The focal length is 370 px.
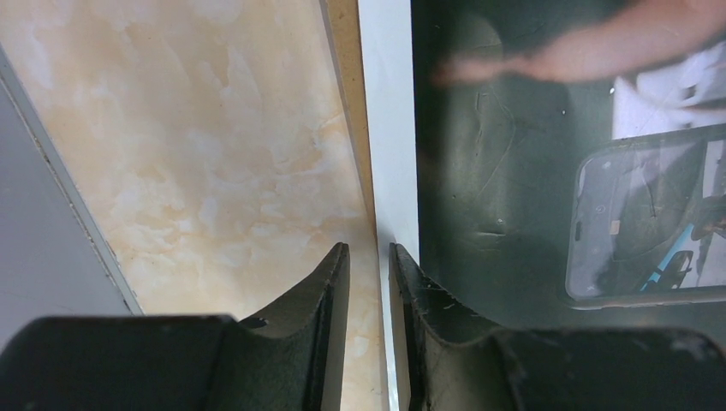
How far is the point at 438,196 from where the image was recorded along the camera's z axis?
5.54 inches

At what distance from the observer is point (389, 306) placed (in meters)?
0.164

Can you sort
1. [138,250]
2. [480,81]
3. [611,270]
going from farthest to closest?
[138,250]
[611,270]
[480,81]

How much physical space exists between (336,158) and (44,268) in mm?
157

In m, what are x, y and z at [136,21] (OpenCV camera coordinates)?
(-0.083, -0.066, 0.131)

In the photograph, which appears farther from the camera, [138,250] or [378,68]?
[138,250]

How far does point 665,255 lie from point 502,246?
0.202 feet

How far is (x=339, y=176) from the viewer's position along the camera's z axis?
0.144 metres

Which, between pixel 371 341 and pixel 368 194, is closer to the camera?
pixel 368 194

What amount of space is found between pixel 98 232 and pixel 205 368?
0.172 metres

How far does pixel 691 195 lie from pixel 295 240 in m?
0.150

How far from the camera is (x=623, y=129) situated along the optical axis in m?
0.126

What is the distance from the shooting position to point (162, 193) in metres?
0.155

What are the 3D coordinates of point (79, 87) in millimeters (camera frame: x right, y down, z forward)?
(-113, -46, 142)

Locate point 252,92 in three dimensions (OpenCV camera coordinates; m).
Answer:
(-0.043, -0.041, 0.136)

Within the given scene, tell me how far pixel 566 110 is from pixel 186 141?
0.463 ft

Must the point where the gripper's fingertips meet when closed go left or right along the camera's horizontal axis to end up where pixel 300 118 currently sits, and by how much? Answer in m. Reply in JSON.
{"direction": "left", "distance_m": 0.025}

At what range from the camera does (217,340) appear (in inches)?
1.33

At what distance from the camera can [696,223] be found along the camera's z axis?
0.442 ft

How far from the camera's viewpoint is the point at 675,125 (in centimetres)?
12.4

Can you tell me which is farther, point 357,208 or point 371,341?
point 371,341

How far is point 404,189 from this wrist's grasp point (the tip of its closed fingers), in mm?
30

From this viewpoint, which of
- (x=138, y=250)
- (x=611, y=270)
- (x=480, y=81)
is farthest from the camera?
(x=138, y=250)

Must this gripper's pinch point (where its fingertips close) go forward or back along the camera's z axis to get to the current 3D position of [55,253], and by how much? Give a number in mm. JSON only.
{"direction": "forward", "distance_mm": 24}

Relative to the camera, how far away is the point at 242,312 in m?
0.174

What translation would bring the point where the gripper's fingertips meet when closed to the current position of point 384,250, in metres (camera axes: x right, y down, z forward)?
(0.006, -0.001, 0.002)

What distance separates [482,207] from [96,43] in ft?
0.512
